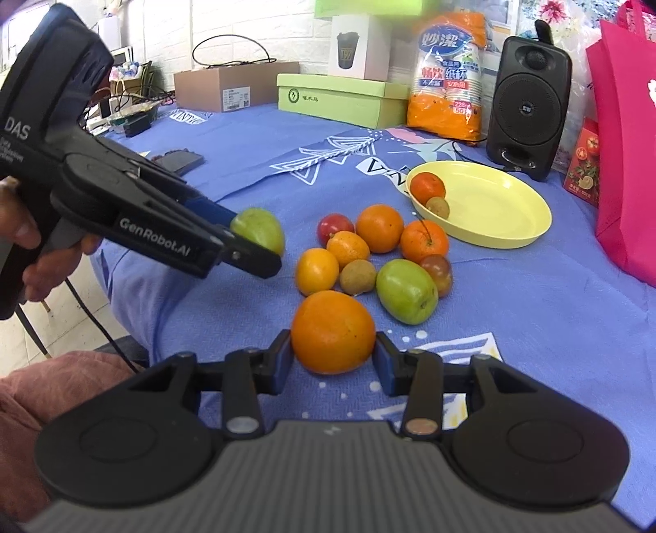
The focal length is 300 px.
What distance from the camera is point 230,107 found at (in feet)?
2.130

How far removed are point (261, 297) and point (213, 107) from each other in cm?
64.8

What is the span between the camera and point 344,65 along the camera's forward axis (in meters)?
0.534

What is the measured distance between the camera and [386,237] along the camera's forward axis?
24.9 centimetres

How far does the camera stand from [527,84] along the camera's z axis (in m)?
0.334

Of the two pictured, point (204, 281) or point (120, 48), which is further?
point (120, 48)

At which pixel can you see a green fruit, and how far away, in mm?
(406, 290), 183 mm

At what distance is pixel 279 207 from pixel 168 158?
250mm

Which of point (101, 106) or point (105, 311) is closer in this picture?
point (101, 106)

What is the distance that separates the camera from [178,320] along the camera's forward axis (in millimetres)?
194

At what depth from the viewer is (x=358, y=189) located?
0.338 meters

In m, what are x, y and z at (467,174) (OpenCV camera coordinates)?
(0.190, -0.124, 0.383)

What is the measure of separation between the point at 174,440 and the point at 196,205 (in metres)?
0.179

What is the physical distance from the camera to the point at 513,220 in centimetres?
30.8

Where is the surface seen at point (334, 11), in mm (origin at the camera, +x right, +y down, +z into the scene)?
(9, -551, 495)

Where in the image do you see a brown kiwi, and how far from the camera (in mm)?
(358, 277), 211 mm

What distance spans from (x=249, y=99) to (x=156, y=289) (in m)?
0.644

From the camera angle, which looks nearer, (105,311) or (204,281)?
(204,281)

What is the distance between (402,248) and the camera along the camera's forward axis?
0.247 metres
